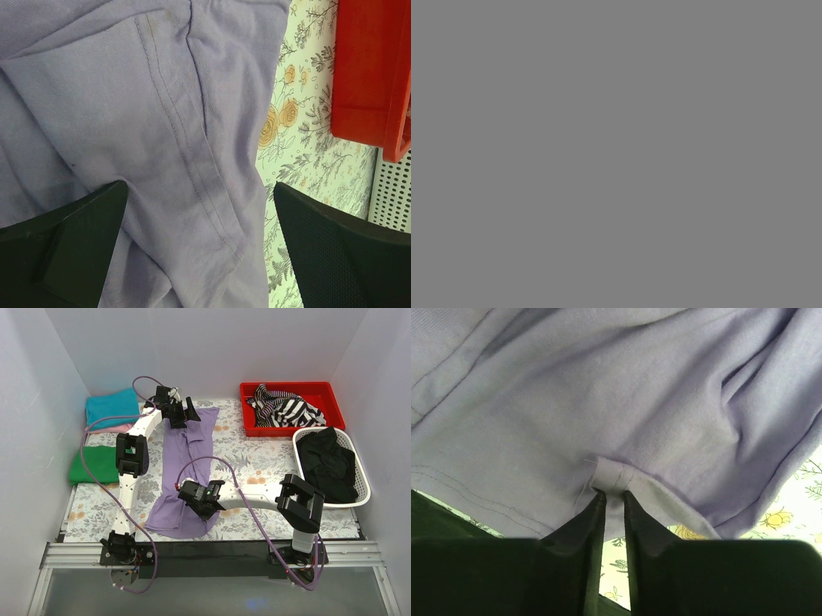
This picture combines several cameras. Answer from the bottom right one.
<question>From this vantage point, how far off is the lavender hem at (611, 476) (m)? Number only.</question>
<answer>0.142</answer>
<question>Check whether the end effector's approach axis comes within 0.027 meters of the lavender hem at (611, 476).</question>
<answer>yes</answer>
